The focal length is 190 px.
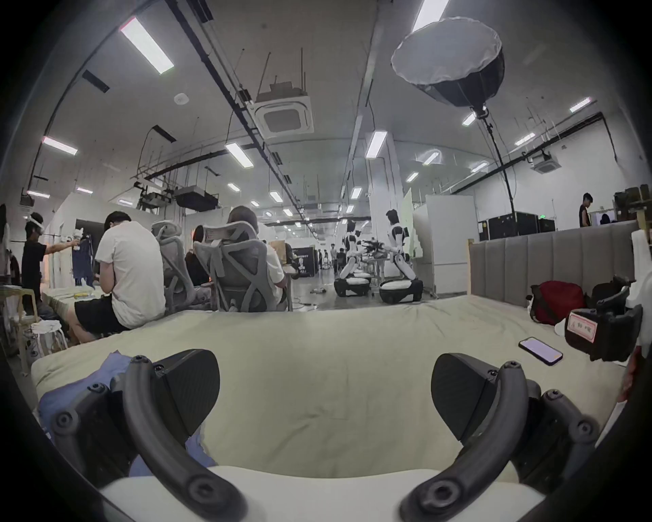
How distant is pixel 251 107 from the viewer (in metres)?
2.292

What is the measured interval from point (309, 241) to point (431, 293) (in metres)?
5.449

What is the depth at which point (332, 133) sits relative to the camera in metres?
5.311

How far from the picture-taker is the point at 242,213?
104.1cm

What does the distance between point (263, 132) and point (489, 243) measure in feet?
12.429

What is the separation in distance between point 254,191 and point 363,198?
461.1cm

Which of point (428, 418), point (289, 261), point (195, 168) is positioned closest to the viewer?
point (428, 418)

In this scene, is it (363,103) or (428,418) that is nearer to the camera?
(428,418)

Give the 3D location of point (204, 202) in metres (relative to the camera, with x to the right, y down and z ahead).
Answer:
(-4.440, -2.170, 5.937)

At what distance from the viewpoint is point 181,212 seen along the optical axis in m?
6.059

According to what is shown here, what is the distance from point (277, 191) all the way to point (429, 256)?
6.526 m

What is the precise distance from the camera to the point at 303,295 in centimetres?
424.1

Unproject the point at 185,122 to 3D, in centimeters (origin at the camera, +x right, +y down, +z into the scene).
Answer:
(-410.6, -405.3, 362.8)

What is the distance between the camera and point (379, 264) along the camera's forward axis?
397.8cm

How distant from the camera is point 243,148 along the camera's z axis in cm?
395.7

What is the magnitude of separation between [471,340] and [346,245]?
11.317 ft

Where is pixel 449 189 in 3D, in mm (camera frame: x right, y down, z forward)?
(5221, -3065, 6831)

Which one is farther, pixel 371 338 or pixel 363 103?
pixel 363 103

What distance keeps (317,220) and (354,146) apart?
332.8 centimetres

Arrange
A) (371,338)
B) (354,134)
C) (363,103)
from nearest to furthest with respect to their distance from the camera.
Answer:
1. (371,338)
2. (363,103)
3. (354,134)

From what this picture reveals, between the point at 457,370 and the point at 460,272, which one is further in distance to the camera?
the point at 460,272

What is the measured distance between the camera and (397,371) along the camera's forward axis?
414 mm

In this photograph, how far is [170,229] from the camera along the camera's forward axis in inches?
44.33
